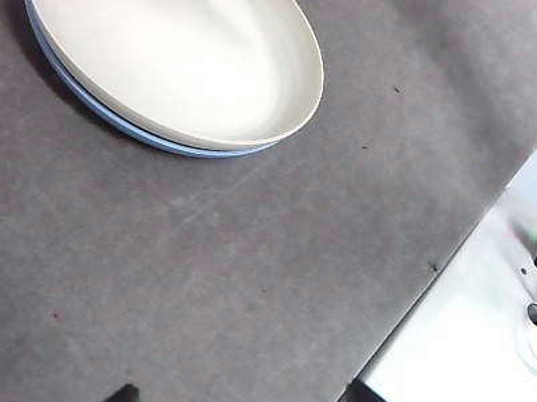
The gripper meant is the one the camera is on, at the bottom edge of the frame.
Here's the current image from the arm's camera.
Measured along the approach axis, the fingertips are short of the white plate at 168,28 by 33.8 centimeters.
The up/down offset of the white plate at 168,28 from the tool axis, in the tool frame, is 7.2 centimeters up.
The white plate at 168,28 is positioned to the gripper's left.
